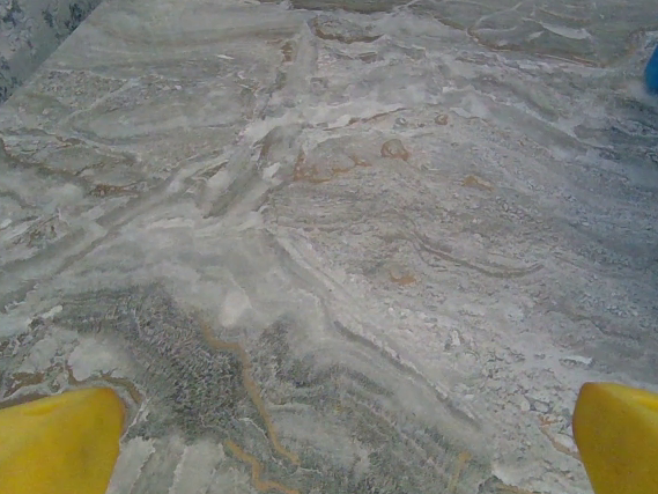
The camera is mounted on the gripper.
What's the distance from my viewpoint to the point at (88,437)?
85 mm

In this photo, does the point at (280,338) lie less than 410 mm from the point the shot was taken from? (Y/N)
Y

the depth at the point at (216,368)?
162 mm

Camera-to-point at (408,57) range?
272 mm

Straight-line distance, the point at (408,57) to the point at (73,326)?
229 mm

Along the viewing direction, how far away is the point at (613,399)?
79 mm

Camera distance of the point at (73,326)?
176 mm

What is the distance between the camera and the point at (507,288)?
172 mm

